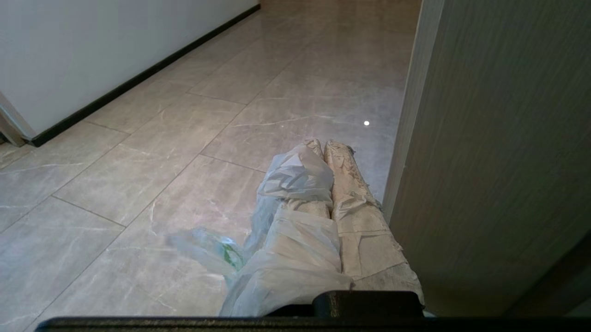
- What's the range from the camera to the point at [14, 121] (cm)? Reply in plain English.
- The distance between the lens and the point at [14, 121] is 128.0 cm.
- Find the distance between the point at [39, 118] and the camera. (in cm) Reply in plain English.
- The distance between the lens and the point at [39, 118] is 135.2 cm.
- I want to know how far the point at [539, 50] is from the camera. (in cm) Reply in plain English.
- The estimated depth of the point at [539, 50] from the camera is 21.8 cm.
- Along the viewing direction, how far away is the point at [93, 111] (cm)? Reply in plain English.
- From where the picture was taken, the point at [93, 111] is about 156.1 cm away.
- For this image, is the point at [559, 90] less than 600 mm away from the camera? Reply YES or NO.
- YES
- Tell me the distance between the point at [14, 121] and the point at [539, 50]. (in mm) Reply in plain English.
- The estimated distance from the point at [539, 50] to the point at [14, 121] is 1758 mm.
